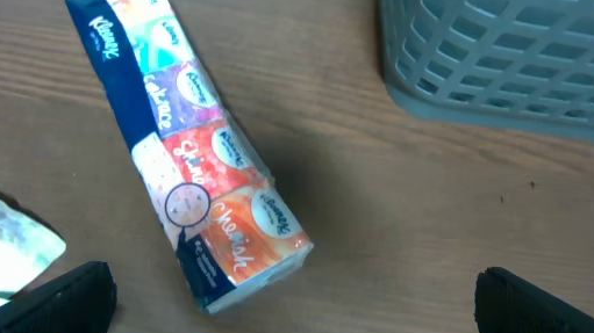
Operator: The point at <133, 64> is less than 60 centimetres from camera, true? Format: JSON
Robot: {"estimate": true}
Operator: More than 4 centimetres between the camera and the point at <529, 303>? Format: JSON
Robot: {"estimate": true}
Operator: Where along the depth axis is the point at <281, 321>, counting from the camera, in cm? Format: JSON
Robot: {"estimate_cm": 26.0}
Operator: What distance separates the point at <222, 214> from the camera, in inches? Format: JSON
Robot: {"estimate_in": 8.9}
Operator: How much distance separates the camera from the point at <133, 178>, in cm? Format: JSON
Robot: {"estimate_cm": 28.8}
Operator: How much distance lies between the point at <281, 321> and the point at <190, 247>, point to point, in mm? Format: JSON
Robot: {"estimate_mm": 89}
